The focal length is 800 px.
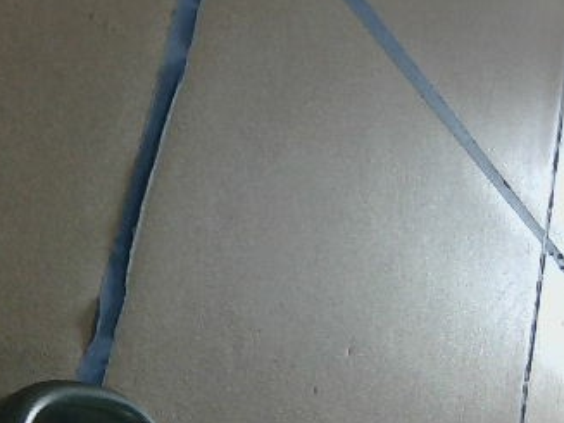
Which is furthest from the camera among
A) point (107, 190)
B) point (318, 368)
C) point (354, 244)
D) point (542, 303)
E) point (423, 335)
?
point (542, 303)

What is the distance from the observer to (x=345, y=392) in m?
0.341

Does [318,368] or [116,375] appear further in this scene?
[318,368]

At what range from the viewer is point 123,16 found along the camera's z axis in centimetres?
22.5

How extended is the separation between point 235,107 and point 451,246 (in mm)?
203

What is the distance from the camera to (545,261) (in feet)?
1.929

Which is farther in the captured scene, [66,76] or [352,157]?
[352,157]

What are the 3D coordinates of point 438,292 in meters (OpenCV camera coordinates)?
(0.083, 0.043, 0.423)

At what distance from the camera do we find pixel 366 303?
1.162ft

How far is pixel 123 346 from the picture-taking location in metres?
0.228

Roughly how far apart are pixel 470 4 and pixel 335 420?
0.803ft

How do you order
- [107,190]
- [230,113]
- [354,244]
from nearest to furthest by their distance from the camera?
[107,190], [230,113], [354,244]

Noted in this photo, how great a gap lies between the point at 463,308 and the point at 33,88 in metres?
0.313

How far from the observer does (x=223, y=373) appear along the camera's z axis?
0.881 feet

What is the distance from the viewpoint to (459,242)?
44.4cm

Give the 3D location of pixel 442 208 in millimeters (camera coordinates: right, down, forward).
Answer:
(84, -2, 424)

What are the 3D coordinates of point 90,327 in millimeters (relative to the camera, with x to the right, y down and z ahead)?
(-53, 32, 218)

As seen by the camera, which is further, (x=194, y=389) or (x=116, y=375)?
(x=194, y=389)

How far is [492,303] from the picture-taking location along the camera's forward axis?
1.619ft

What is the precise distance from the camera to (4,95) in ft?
0.632

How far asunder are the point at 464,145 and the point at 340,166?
5.50 inches

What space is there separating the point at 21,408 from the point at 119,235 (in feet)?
0.198

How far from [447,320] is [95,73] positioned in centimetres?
27.5
